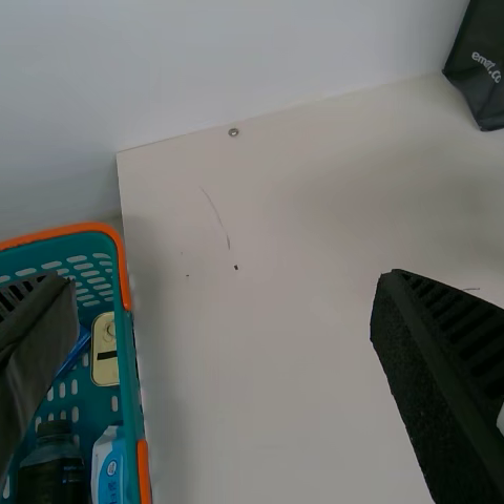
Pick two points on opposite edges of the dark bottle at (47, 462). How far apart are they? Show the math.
Actual size ≈ 7.0 cm
Endpoints: (21, 462), (83, 462)
Size in pixels = 83 - 21 = 62 px
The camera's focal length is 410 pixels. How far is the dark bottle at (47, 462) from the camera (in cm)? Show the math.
Depth = focal length × actual size / size in pixels = 410 × 7.0 / 62 = 46.3 cm
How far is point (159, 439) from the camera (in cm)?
40.5
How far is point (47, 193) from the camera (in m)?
0.608
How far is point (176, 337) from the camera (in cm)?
45.1
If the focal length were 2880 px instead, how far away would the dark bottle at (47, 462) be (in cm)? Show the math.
Depth = focal length × actual size / size in pixels = 2880 × 7.0 / 62 = 325.2 cm
